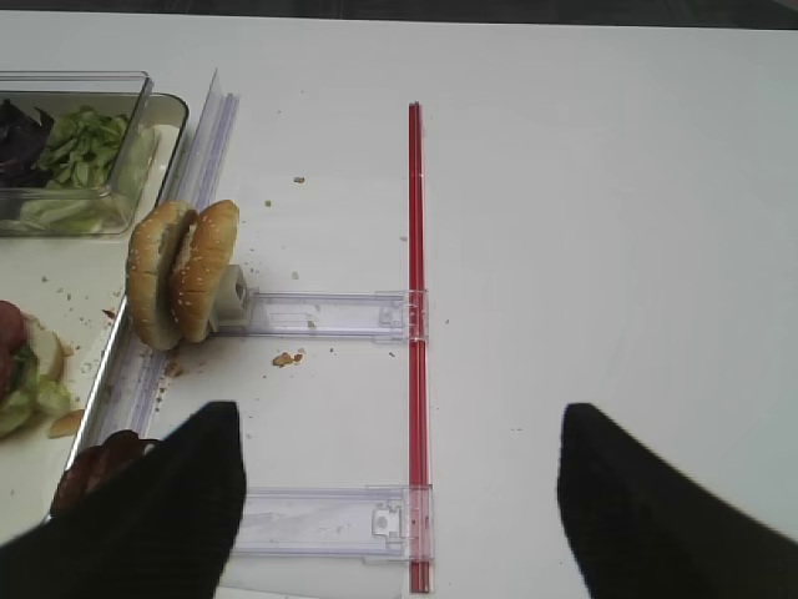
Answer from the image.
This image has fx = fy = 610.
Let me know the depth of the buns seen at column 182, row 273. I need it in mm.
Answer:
336 mm.
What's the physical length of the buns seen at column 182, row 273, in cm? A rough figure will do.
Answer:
8 cm.
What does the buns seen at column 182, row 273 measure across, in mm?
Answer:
25 mm.
